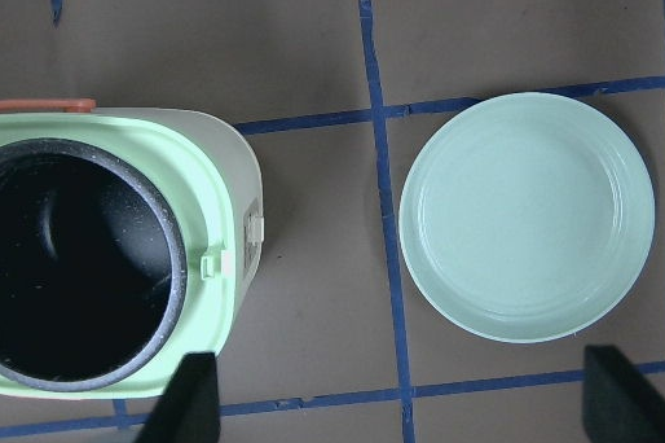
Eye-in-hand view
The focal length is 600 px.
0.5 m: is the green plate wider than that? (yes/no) no
